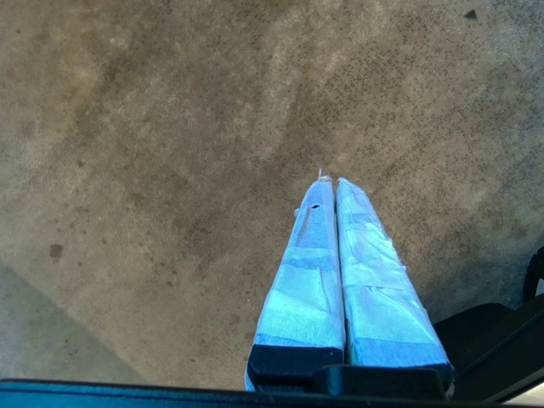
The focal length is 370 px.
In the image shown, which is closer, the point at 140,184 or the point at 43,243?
the point at 140,184

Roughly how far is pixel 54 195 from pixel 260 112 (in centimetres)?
30.7

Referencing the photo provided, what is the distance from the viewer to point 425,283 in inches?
19.67

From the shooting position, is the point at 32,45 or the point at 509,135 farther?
the point at 32,45

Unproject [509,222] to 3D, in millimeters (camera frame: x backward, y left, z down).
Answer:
(-469, -320, 25)

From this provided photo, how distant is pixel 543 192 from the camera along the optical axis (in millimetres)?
456

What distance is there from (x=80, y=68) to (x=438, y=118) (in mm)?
457

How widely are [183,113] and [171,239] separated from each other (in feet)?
0.570

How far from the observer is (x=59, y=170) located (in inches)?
20.19

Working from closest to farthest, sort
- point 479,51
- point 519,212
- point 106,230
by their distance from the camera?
point 479,51 → point 519,212 → point 106,230

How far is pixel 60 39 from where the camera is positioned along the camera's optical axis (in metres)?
0.473

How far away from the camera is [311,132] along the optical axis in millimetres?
469

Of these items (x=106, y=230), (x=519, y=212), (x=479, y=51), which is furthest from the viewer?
(x=106, y=230)

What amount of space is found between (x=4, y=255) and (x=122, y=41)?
0.351 metres

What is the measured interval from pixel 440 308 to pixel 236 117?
1.275 feet

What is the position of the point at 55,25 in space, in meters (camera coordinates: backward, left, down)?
(-0.470, 0.266, -0.220)

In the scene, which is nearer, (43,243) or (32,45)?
(32,45)

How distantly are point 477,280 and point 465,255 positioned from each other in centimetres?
4.3

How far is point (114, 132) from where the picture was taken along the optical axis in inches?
19.41

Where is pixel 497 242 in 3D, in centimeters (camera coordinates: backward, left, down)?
(-47.6, -30.9, 5.2)

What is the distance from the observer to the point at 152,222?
517mm

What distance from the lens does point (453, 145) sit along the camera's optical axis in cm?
45.4

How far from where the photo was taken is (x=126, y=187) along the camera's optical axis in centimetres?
50.9
